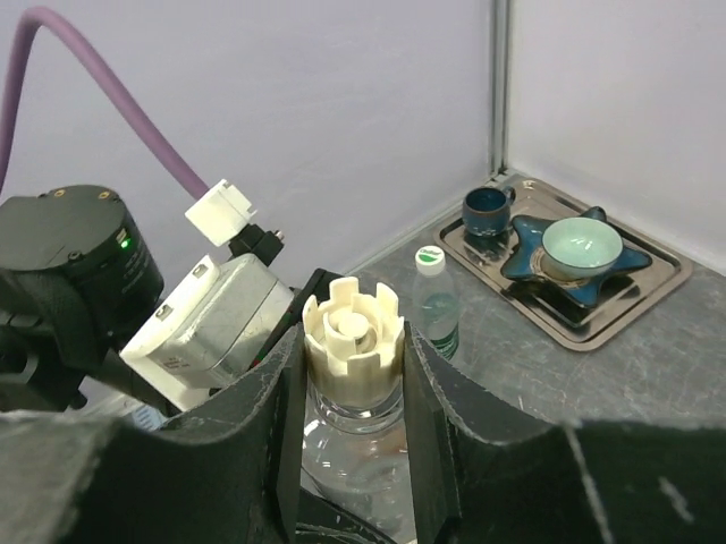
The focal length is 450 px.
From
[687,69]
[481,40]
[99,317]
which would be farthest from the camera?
[481,40]

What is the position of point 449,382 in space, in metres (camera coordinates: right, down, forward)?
(0.019, 0.023, 0.094)

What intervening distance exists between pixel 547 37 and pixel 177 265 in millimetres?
701

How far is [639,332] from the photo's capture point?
621 mm

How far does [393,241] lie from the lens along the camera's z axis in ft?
2.827

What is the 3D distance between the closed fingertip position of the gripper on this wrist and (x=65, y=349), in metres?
0.153

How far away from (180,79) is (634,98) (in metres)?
0.645

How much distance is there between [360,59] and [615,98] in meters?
0.401

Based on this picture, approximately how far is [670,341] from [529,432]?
2.211 ft

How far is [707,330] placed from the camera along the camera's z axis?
0.603m

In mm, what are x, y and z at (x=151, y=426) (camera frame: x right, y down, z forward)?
(-322, 236, 676)

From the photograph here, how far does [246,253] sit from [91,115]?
18.88 inches

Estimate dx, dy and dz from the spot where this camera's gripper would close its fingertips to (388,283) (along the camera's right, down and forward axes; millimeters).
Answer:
(50, -2, 631)

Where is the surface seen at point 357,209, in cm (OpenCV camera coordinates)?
(-0.6, -11.9, 82.5)

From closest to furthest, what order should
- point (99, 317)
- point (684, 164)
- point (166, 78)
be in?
point (99, 317) < point (166, 78) < point (684, 164)

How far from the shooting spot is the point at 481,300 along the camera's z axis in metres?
0.714

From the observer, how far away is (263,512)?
6.1 centimetres

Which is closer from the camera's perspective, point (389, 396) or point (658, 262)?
point (389, 396)

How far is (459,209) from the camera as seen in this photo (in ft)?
2.925

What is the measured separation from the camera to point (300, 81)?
2.072ft

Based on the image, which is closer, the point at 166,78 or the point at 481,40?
the point at 166,78

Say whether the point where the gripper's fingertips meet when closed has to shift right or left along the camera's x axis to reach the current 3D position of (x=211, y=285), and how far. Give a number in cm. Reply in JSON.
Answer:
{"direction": "left", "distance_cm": 5.0}

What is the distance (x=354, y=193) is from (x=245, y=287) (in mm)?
667

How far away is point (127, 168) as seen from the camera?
0.563 metres

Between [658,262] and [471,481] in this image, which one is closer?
[471,481]

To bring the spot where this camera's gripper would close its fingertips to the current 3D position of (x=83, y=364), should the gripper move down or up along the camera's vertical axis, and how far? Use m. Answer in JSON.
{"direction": "down", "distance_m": 0.025}

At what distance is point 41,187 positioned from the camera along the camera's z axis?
1.708 ft
